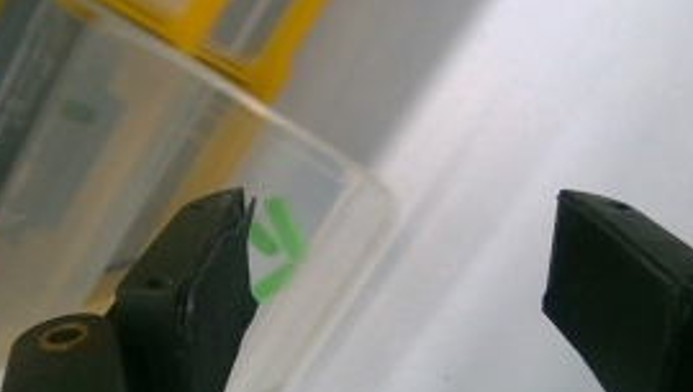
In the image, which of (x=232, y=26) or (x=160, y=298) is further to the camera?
(x=232, y=26)

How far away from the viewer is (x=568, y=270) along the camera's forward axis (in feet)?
0.351

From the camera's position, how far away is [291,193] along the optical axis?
325 millimetres

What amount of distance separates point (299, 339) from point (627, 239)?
0.263 metres

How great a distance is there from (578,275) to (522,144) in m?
0.220

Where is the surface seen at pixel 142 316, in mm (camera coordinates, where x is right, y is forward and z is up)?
(-27, 72, -16)

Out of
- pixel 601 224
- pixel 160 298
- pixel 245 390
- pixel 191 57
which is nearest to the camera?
pixel 160 298

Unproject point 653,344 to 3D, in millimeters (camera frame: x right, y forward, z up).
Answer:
(43, 76, -21)

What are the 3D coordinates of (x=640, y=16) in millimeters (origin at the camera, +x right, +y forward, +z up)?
(156, 299, 95)

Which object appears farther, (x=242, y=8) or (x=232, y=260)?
(x=242, y=8)

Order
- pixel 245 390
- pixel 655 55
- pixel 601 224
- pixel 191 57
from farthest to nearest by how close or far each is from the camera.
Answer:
pixel 245 390 > pixel 655 55 > pixel 191 57 > pixel 601 224

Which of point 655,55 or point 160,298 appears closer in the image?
point 160,298

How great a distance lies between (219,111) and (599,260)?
234mm

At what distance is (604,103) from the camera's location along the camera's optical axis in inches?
11.91

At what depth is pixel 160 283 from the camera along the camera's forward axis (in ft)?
0.248

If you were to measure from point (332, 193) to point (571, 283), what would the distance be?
8.82 inches

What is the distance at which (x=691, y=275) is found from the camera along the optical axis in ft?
0.244

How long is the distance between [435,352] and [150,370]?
0.867ft

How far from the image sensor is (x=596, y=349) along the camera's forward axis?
92mm

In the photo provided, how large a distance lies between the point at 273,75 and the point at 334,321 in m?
0.143

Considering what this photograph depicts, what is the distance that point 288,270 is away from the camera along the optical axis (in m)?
0.326

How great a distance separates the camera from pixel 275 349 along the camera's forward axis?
32.8 centimetres

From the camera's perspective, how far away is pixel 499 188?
0.311 metres
